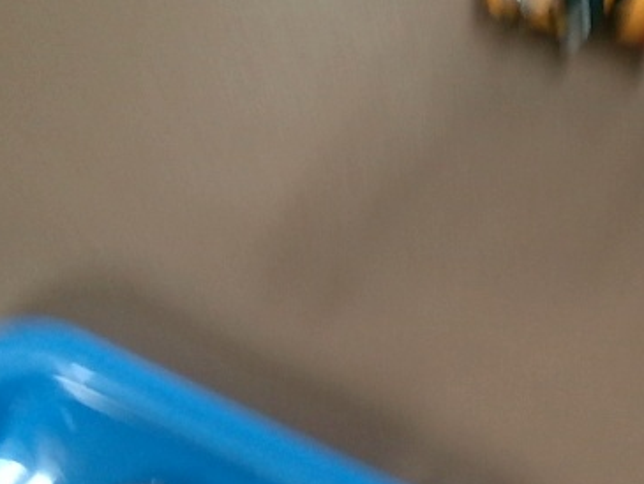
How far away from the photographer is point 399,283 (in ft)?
0.865

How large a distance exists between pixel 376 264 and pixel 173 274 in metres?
0.075

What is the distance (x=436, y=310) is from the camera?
0.869 ft

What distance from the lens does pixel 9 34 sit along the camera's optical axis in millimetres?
253

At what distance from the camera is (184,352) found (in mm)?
257

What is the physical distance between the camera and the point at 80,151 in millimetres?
255

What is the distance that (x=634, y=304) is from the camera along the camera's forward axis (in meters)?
0.272

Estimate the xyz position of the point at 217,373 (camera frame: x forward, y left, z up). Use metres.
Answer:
(0.258, 0.038, -0.049)

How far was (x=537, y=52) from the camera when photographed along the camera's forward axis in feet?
0.877

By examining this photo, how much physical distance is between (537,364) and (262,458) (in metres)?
0.117

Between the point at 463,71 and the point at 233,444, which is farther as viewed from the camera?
the point at 463,71

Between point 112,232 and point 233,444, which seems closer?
point 233,444

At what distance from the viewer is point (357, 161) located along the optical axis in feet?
0.862

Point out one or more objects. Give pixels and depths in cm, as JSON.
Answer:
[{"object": "tray", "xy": [20, 410], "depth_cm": 24.6}]

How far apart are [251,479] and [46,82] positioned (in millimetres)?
162

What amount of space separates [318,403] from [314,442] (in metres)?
0.015

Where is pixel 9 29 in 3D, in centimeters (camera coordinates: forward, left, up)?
(25.3, 10.8, 7.4)
